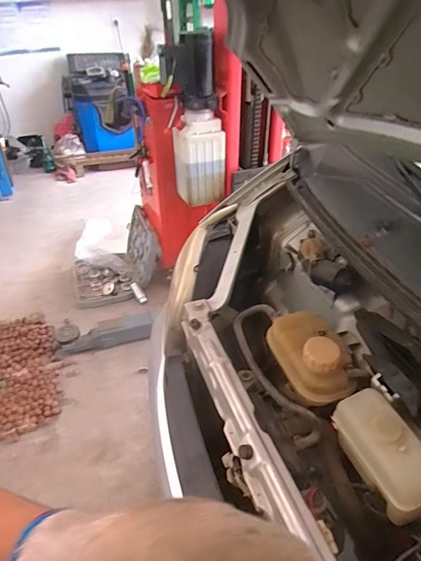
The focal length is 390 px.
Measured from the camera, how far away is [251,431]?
649 millimetres

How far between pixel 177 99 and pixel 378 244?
130.9cm

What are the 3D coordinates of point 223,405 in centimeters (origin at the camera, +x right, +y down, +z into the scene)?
(2.5, 24.8, 76.5)

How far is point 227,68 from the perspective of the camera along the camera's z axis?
161.3 cm

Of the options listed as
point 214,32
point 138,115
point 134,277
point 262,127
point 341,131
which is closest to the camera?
point 341,131

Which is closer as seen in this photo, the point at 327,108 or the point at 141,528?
the point at 141,528

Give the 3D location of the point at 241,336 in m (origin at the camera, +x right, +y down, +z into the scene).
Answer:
(0.065, 0.120, 0.816)

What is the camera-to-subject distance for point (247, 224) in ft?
3.54

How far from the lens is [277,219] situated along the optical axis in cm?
117.2

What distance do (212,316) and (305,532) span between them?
471 millimetres

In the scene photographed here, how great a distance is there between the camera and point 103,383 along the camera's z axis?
6.013 ft

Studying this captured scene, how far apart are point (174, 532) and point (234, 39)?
924 mm

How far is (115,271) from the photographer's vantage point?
7.794ft

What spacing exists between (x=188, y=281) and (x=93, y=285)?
1.46 meters

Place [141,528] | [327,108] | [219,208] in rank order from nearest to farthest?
[141,528], [327,108], [219,208]

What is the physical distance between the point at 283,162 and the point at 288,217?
161 millimetres

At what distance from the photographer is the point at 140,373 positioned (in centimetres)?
182.1

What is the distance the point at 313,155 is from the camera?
3.386 ft

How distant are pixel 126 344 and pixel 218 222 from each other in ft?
3.41

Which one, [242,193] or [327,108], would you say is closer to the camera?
[327,108]

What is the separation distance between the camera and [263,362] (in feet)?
3.96

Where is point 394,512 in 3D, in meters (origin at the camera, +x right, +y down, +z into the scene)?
(0.294, 0.370, 0.615)
